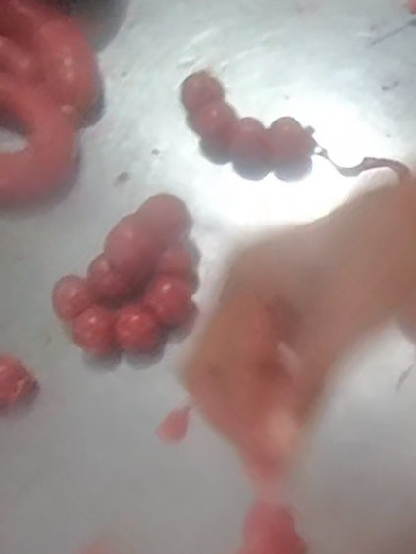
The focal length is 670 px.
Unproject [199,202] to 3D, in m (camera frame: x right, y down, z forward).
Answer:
(-0.004, -0.062, 0.598)

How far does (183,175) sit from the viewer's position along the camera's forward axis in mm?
607

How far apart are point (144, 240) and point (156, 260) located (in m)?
0.02

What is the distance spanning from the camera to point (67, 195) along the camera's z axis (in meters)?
0.62

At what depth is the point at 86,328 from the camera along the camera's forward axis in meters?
0.54

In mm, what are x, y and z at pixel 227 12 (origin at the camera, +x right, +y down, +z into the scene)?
(23, -244, 662)

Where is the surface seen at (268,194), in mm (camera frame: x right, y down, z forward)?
(54, -68, 582)

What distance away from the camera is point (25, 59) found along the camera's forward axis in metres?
0.65

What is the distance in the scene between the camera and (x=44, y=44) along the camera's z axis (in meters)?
0.65

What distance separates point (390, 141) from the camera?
0.58 m

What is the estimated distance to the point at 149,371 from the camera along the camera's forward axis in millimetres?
530

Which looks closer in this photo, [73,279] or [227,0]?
[73,279]

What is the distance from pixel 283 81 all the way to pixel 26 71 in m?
0.23

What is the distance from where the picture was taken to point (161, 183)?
1.982ft

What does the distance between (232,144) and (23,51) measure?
0.21m

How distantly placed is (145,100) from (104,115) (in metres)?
0.04

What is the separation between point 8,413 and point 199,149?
273 millimetres

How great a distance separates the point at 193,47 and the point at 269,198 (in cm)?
17.5

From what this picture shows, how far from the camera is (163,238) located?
0.54m
